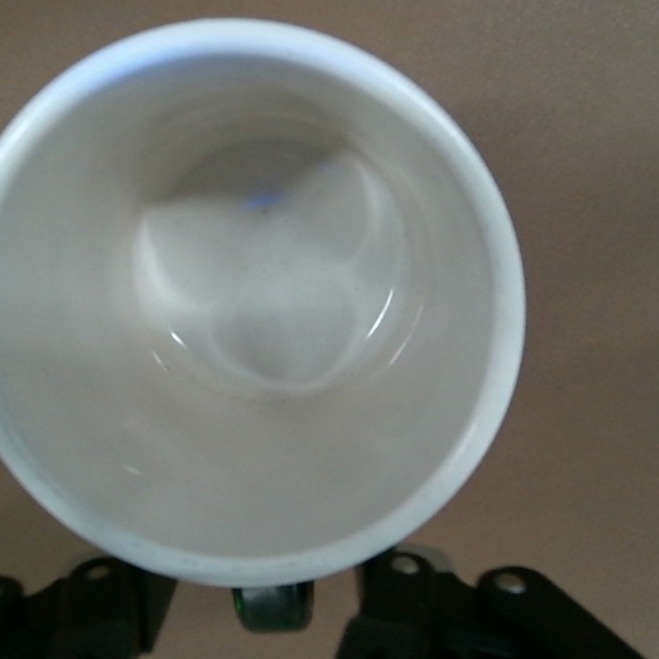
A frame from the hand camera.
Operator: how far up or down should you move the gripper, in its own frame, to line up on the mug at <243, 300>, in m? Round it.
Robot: up: 0.06
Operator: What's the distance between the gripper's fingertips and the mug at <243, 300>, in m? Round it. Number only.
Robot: 0.06
